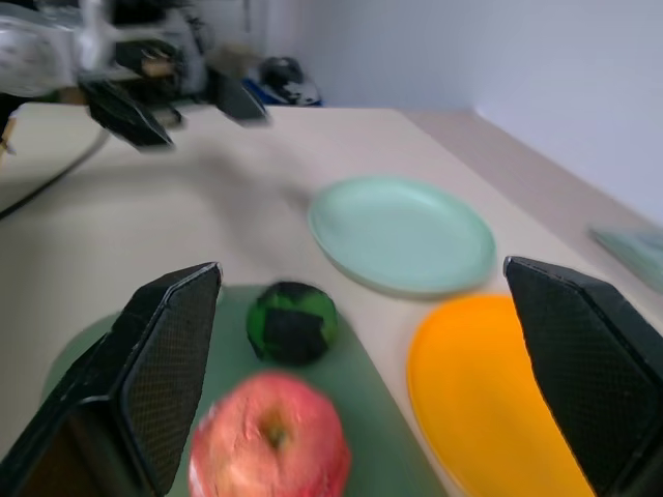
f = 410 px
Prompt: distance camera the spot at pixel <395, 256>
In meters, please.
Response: 0.407 meters

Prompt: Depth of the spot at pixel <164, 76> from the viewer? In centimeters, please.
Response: 26.2 centimeters

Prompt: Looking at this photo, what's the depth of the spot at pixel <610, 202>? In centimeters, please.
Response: 58.6 centimeters

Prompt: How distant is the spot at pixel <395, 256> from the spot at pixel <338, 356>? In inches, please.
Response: 5.5 inches

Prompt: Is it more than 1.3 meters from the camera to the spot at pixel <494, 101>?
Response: no

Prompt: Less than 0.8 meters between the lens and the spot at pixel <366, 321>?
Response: yes

